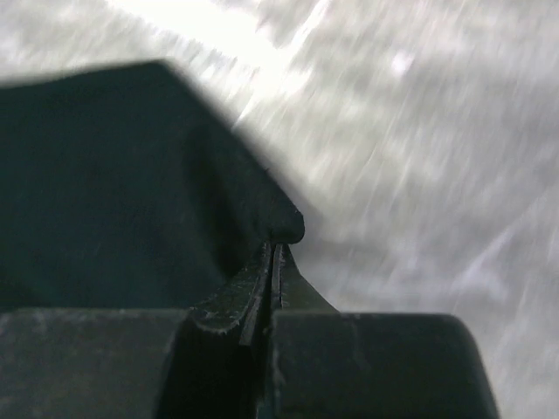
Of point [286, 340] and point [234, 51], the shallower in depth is point [286, 340].
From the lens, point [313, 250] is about six inches away.
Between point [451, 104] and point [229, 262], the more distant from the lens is point [229, 262].
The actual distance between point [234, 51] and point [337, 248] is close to four inches.
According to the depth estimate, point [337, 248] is six inches from the camera.
